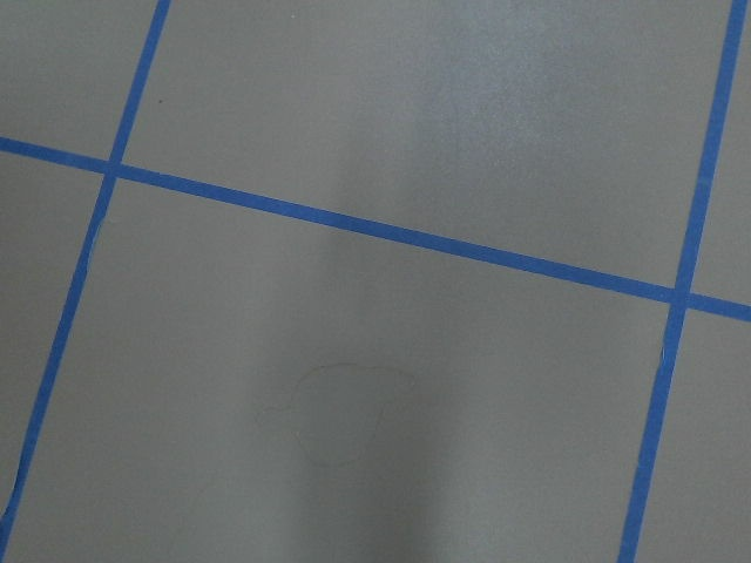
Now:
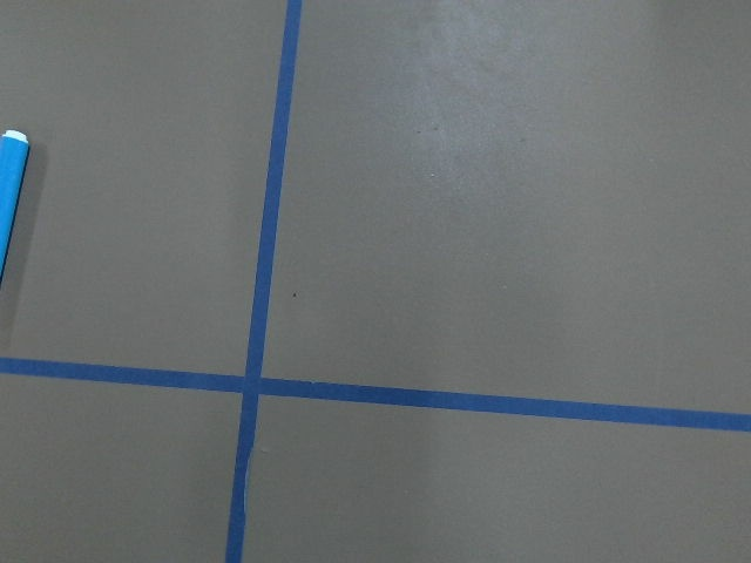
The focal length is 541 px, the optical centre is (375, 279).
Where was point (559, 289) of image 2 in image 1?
[381, 126]
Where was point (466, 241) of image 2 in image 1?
[312, 74]
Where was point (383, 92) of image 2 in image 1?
out of view
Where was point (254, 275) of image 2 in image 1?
[131, 78]
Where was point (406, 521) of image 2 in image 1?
[214, 296]
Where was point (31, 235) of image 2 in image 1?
out of view
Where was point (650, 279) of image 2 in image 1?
[461, 129]
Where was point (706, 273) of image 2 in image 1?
[512, 131]
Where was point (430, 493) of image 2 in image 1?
[238, 277]
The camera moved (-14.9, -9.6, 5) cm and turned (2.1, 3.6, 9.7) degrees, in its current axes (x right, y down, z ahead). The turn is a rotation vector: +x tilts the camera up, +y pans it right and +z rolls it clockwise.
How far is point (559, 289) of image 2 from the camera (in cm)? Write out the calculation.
Match in image 1: (381, 126)
Lens distortion: small
Without the rotation = (381, 126) rotated by (-2.1, -3.6, -9.7) degrees = (323, 151)
Shift in x = 323 - 559 = -236 px
Pixels from centre = 323 - 375 = -52 px
Depth = (focal length * move right - pixels from centre * move ahead) / shift = (541 * (-14.9) - (-52) * 5) / (-236) = (-8060.9 - (-260)) / (-236) = -7800.9 / (-236) = 33.1 cm
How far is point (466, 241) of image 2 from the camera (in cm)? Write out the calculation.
Match in image 1: (312, 74)
Lens distortion: small
Without the rotation = (312, 74) rotated by (-2.1, -3.6, -9.7) degrees = (246, 110)
Shift in x = 246 - 466 = -220 px
Pixels from centre = 246 - 375 = -129 px
Depth = (focal length * move right - pixels from centre * move ahead) / shift = (541 * (-14.9) - (-129) * 5) / (-220) = (-8060.9 - (-645)) / (-220) = -7415.9 / (-220) = 33.7 cm
